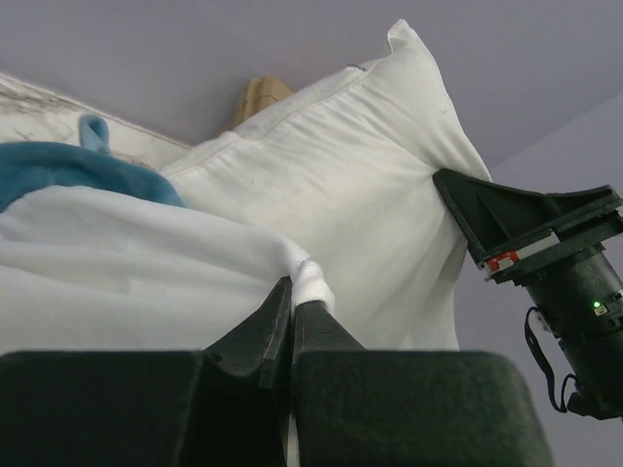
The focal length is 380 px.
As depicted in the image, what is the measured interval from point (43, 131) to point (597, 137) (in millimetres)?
995

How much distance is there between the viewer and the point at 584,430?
0.700 meters

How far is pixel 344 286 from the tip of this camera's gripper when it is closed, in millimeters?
123

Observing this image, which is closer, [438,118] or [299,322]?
[299,322]

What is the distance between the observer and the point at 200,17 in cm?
50.3

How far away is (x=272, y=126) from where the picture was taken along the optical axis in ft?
0.905

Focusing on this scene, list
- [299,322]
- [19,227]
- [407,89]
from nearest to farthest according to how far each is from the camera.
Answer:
[299,322]
[19,227]
[407,89]

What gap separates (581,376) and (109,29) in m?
0.632

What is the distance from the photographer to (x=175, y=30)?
1.678 ft

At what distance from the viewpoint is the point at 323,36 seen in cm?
55.7

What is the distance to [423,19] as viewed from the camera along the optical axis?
1.845ft

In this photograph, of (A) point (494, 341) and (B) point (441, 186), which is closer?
(B) point (441, 186)

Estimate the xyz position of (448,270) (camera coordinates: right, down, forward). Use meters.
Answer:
(0.107, 0.026, 0.306)

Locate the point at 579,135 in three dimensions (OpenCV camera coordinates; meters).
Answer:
(0.567, -0.219, 0.806)

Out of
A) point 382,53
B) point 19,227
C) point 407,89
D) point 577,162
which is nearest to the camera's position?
point 19,227

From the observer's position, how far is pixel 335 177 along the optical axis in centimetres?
26.5

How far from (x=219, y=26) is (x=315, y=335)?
0.546 metres

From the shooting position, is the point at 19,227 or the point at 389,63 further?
the point at 389,63

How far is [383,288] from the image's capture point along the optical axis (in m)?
0.283

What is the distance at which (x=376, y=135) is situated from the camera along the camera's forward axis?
29.1 cm

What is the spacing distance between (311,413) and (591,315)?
0.957ft

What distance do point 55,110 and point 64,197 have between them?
46.7 centimetres

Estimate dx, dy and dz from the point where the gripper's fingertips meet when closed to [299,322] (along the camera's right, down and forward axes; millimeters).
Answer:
(3, 3, -51)

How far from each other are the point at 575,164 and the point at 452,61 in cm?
38.7

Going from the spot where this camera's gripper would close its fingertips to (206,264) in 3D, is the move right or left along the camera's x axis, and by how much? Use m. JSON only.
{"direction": "left", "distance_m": 0.045}

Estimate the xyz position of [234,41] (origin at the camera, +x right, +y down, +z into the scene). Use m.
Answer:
(-0.115, -0.281, 0.539)

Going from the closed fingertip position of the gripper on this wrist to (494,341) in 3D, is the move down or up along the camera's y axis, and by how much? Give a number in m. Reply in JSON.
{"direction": "down", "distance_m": 0.209}
